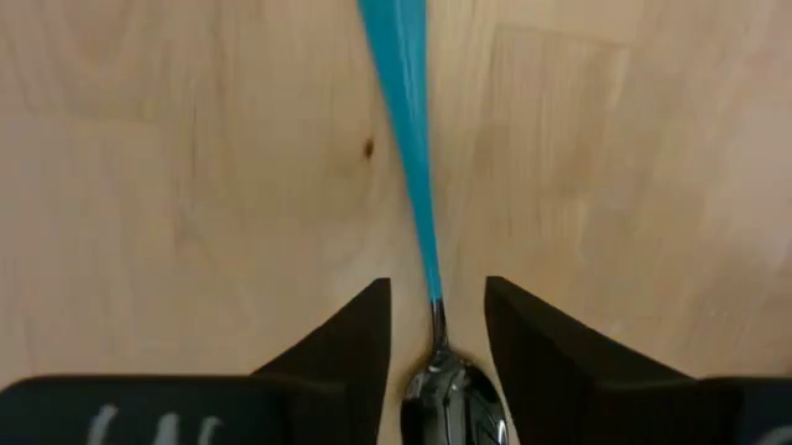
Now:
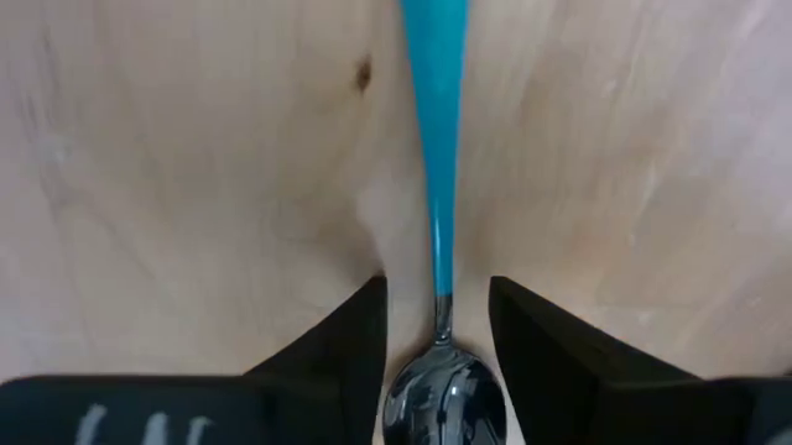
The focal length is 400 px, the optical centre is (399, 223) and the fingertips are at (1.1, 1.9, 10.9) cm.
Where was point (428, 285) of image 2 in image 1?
[425, 296]
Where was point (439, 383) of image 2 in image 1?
[445, 385]
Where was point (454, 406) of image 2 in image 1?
[456, 408]
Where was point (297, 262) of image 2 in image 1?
[332, 284]
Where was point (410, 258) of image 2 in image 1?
[409, 277]
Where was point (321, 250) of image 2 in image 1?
[347, 274]
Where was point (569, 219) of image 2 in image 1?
[525, 241]
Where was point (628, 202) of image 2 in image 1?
[567, 227]
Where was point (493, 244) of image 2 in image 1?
[471, 266]
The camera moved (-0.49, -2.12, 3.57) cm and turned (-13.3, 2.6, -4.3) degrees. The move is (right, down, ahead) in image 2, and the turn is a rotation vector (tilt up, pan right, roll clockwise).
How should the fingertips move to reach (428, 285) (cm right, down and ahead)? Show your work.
In image 1: (425, 296)
Lens distortion: small
Without the rotation = (425, 296) rotated by (13.3, -2.6, 4.3) degrees = (405, 203)
Parallax in y = 203 - 285 = -82 px
Pixels from centre = 203 - 223 = -20 px
Depth = (focal length * move down - pixels from centre * move ahead) / parallax = (400 * (-2.12) - (-20) * 3.57) / (-82) = (-848 - (-71.4)) / (-82) = -776.6 / (-82) = 9.5 cm
Right of the camera = (x - centre x) * depth / focal length = (428 - 399) * 9.5 / 400 = 0.7 cm
Down from the camera = (y - centre y) * depth / focal length = (285 - 223) * 9.5 / 400 = 1.5 cm
From the fingertips = (right, down, depth) - fingertips = (0.7, 1.5, 9.5) - (1.1, 1.9, 10.9) = (-0.4, -0.4, -1.4) cm
If I closed now, would that point be between the fingertips? yes
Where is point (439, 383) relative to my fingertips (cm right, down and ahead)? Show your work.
In image 1: (445, 385)
Lens distortion: small
Without the rotation = (445, 385) rotated by (13.3, -2.6, 4.3) degrees = (416, 286)
Parallax in y = 286 - 383 = -97 px
Pixels from centre = 286 - 223 = 63 px
Depth = (focal length * move down - pixels from centre * move ahead) / parallax = (400 * (-2.12) - 63 * 3.57) / (-97) = (-848 - 224.91) / (-97) = -1072.91 / (-97) = 11.1 cm
Right of the camera = (x - centre x) * depth / focal length = (439 - 399) * 11.1 / 400 = 1.1 cm
Down from the camera = (y - centre y) * depth / focal length = (383 - 223) * 11.1 / 400 = 4.4 cm
From the fingertips = (right, down, depth) - fingertips = (1.1, 4.4, 11.1) - (1.1, 1.9, 10.9) = (0.0, 2.5, 0.2) cm
If I closed now, would that point be between the fingertips? no
